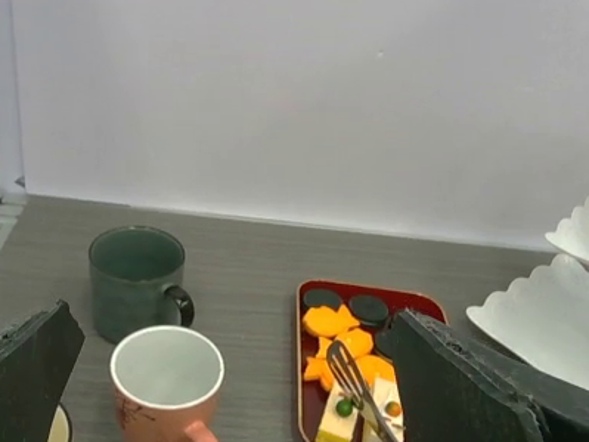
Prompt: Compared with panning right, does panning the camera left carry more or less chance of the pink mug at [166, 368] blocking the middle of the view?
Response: More.

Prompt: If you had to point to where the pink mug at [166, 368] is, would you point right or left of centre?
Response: Left.

